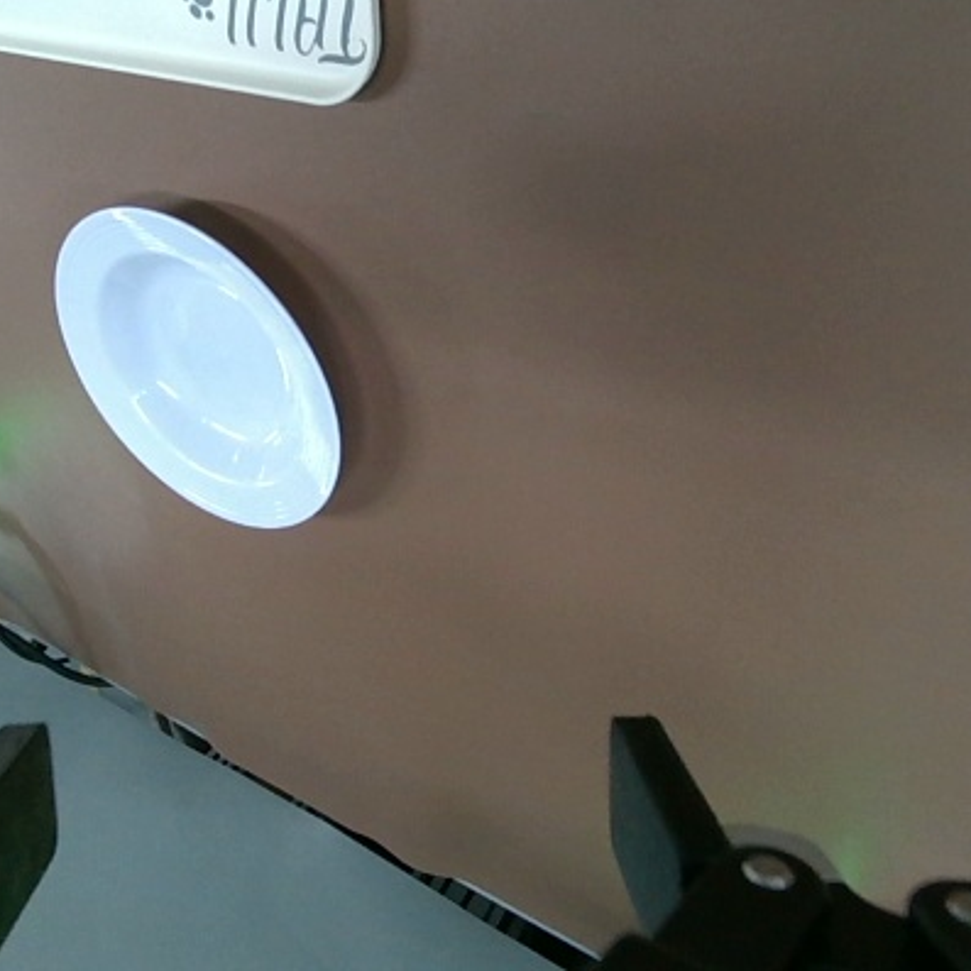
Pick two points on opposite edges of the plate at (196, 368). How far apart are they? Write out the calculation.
Real span ≈ 21.7 cm
Edge pixels: (68, 238), (329, 499)
Span in the image = √((329 - 68)² + (499 - 238)²) = 369 px
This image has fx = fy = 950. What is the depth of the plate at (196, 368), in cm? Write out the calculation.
Distance = focal length · real span / span in the image = 950 · 21.7 / 369 = 55.9 cm
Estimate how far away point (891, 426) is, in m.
0.369
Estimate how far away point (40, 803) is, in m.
0.145
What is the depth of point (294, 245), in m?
0.506
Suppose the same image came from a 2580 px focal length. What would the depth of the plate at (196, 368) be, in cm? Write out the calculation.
Distance = focal length · real span / span in the image = 2580 · 21.7 / 369 = 151.7 cm
